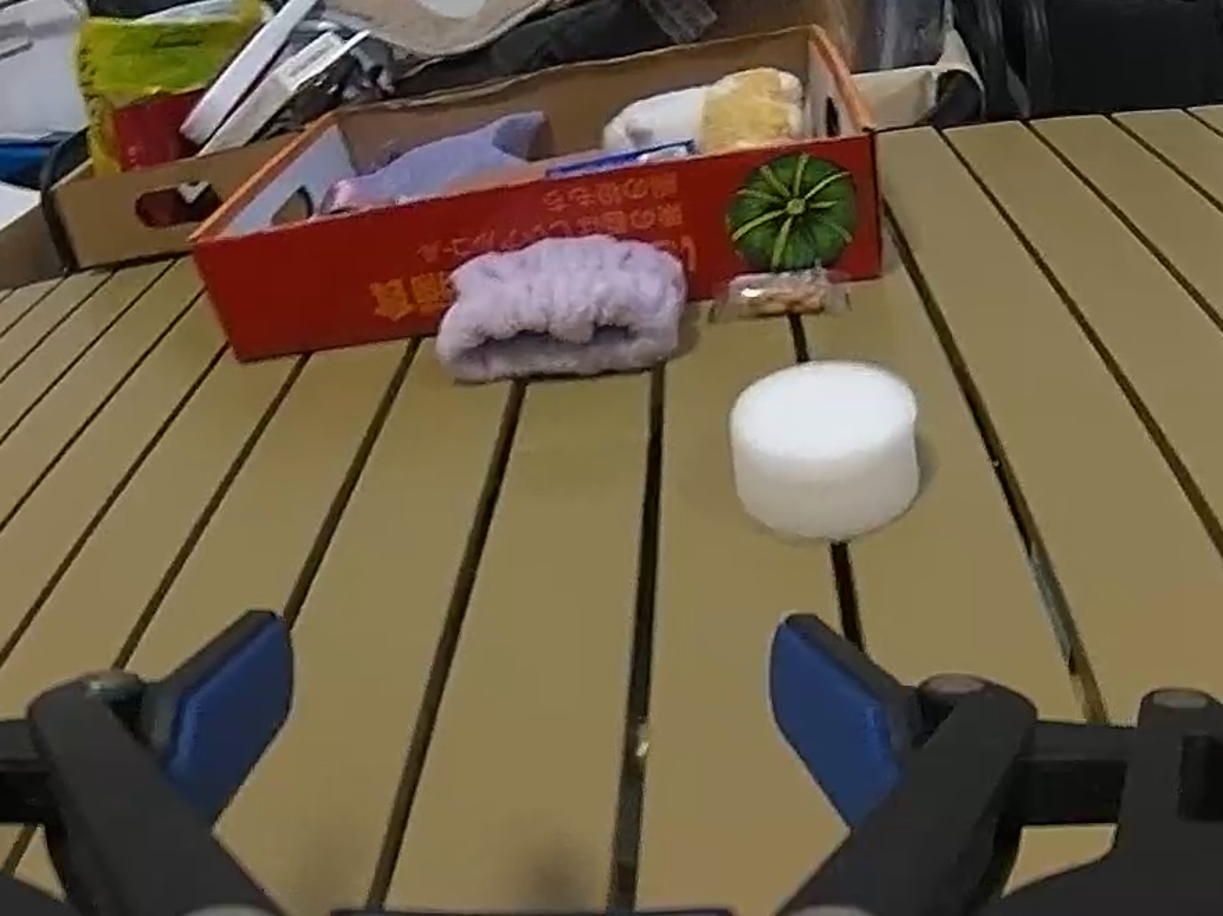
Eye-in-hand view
Relative to the red cardboard box at (335, 282), where is the small snack packet at (778, 297) along the camera's left/right, up/down and forward/back axes? Use mm.
right: 201, down: 12 and back: 53
Which side is the white foam cylinder at (826, 450) on compared to the red cardboard box at (335, 282) in the image, right or left?
right
Going by the picture alone, is the small snack packet at (778, 297) up or down from the white foam cylinder at (826, 450)? One word.
up
to bring the white foam cylinder at (826, 450) to the red cardboard box at (335, 282), closer to camera or farther from camera?
farther
Is the measured width of the white foam cylinder at (826, 450) above 40 millimeters? Yes or no?
yes
